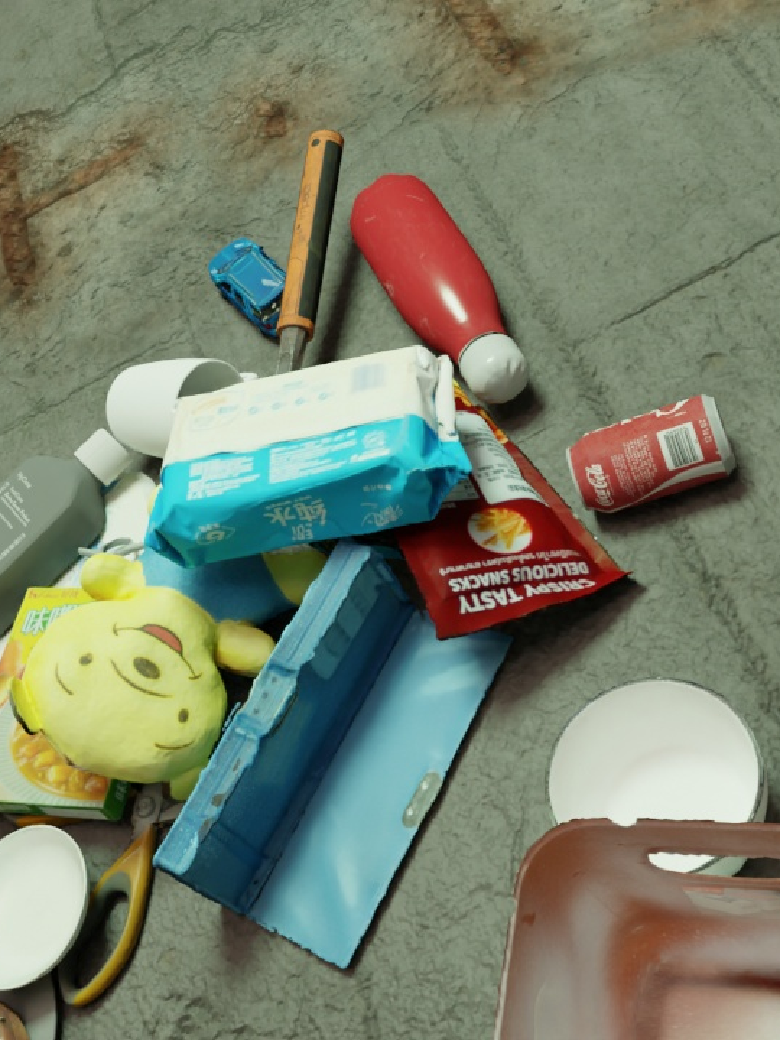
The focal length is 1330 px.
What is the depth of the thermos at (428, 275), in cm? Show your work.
Edges: (372, 184), (515, 398)
True span across the line of sight ~ 19.1 cm
Apparent span = sqrt((515 - 372)**2 + (398 - 184)**2) = 257 px
Depth = focal length * true span / apparent span = 1330 * 19.1 / 257 = 98.8 cm
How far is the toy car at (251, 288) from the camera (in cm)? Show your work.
Edges: (208, 265), (277, 332)
True span across the line of sight ~ 8.1 cm
Apparent span = sqrt((277 - 208)**2 + (332 - 265)**2) = 96 px
Depth = focal length * true span / apparent span = 1330 * 8.1 / 96 = 112.2 cm
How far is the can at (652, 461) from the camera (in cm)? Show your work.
Edges: (574, 482), (726, 432)
True span across the line of sight ~ 10.1 cm
Apparent span = sqrt((726 - 574)**2 + (482 - 432)**2) = 160 px
Depth = focal length * true span / apparent span = 1330 * 10.1 / 160 = 84.0 cm
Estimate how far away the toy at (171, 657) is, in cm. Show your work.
Edges: (316, 547), (171, 796)
True span across the line of sight ~ 19.0 cm
Apparent span = sqrt((316 - 171)**2 + (796 - 547)**2) = 288 px
Depth = focal length * true span / apparent span = 1330 * 19.0 / 288 = 87.7 cm
